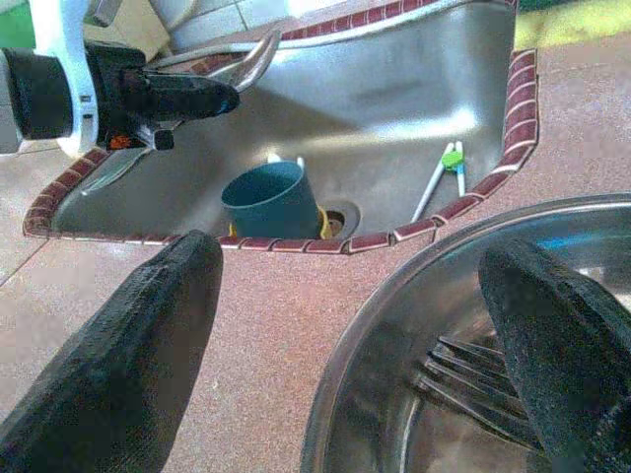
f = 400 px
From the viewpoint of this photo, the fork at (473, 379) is 12 cm away.
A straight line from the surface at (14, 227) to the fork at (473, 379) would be 39 cm long.
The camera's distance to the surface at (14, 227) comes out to 35 cm.
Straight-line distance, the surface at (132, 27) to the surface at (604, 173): 57 cm.
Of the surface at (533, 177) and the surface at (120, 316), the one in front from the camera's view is the surface at (120, 316).
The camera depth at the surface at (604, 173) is 16 cm.
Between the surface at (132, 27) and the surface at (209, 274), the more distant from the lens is the surface at (132, 27).
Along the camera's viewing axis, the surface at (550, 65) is 23 cm out.
